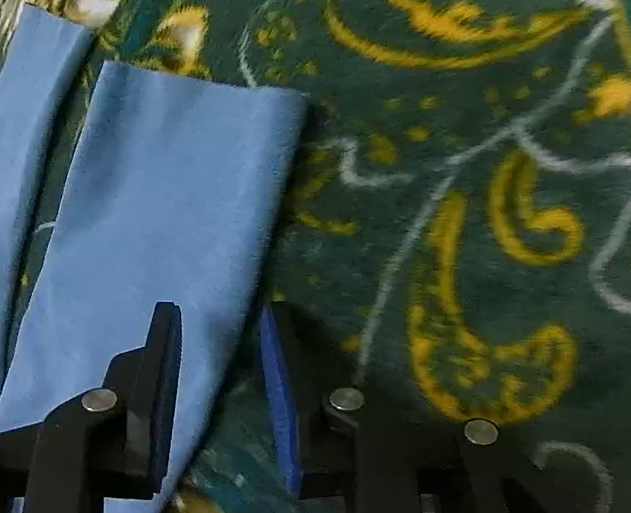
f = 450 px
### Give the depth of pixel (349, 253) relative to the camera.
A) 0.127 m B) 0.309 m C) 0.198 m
A)

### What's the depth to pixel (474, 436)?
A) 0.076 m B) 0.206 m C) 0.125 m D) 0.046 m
A)

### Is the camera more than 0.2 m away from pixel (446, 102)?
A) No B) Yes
A)

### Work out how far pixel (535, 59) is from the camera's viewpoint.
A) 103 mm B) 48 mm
A)

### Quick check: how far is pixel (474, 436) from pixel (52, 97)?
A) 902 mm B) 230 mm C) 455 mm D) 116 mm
B)

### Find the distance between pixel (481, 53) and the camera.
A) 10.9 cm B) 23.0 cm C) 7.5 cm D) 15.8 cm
A)

